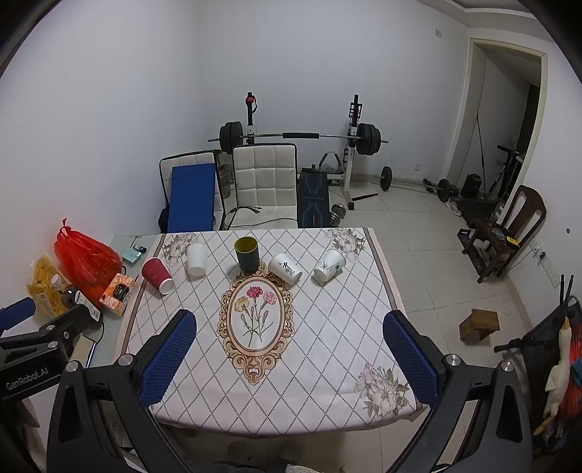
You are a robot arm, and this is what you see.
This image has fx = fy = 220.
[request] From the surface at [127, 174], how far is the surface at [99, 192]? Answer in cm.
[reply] My estimate is 28.0cm.
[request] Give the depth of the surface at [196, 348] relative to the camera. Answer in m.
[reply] About 0.590m.
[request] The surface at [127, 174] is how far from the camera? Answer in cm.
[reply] That's 107.3cm.
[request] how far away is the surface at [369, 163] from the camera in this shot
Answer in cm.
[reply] Around 287.7cm.
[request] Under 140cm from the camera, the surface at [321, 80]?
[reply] No.
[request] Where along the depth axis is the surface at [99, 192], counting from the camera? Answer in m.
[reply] It's 0.848m away.
